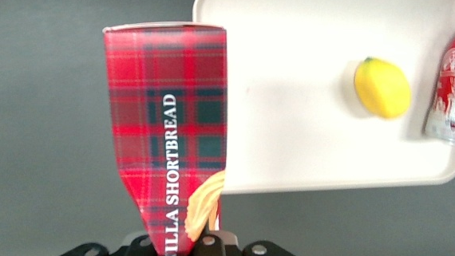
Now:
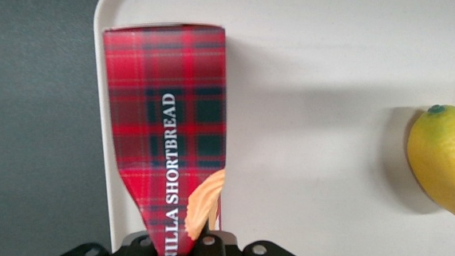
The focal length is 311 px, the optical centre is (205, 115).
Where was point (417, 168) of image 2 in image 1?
[359, 93]
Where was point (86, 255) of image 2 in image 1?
on the gripper
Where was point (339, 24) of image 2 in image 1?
[321, 13]
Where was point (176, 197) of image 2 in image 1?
moved
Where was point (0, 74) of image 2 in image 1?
hidden
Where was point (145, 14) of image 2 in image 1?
[217, 5]
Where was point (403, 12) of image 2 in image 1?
[355, 7]
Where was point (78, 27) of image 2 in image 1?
[179, 11]
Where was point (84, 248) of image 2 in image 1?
on the gripper
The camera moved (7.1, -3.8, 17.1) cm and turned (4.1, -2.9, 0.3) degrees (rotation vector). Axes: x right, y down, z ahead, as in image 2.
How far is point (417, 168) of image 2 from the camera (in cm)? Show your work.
In image 1: (359, 93)
Lens distortion: small
With the camera's turn undone = (359, 93) rotated by (-4.1, 2.9, -0.3) degrees = (379, 114)
Shift in y = 114 - 168 = -54 px
Pixels from centre = 114 - 115 = -1 px
Depth = (focal length * move down - pixels from centre * move ahead) / shift = (311 * (-3.8) - (-1) * 17.1) / (-54) = (-1181.8 - (-17.1)) / (-54) = -1164.7 / (-54) = 21.6 cm
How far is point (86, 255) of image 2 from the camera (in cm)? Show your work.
In image 1: it moves with the camera, so can't triangulate
Depth by eye ~ 10.6 cm
